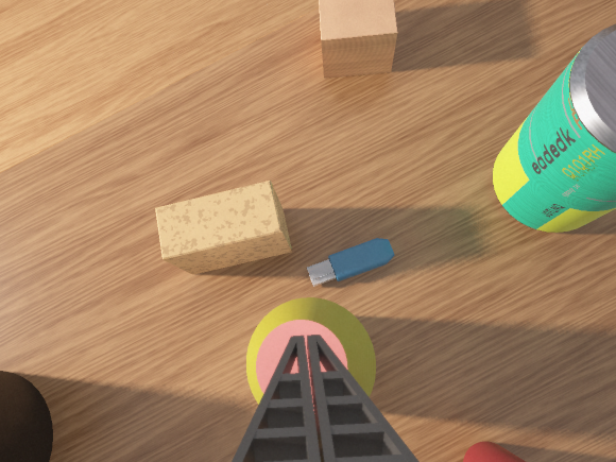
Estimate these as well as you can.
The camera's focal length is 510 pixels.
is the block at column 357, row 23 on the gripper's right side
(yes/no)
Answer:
Yes.
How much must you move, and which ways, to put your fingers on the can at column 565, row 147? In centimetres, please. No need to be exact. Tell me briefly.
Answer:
The move is 12 cm to the right, 3 cm up and 8 cm forward.
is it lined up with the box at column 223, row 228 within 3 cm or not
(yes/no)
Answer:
No.
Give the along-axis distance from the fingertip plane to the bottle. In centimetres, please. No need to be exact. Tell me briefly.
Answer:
3 cm or so.
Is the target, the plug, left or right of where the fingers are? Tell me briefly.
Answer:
Right, as far as I can tell.
